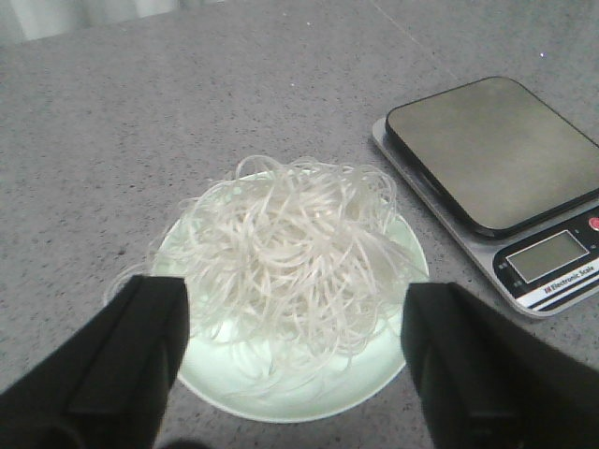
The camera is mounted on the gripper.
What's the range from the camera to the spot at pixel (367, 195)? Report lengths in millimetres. ~294 millimetres.
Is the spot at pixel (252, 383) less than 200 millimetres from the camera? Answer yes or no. No.
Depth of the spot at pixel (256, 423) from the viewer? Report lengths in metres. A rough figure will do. ~0.27 metres.
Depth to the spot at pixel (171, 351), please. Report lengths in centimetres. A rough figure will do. ~10 centimetres.
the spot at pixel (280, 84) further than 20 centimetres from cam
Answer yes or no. Yes.
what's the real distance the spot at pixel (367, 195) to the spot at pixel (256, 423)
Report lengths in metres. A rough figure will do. ~0.15 metres.
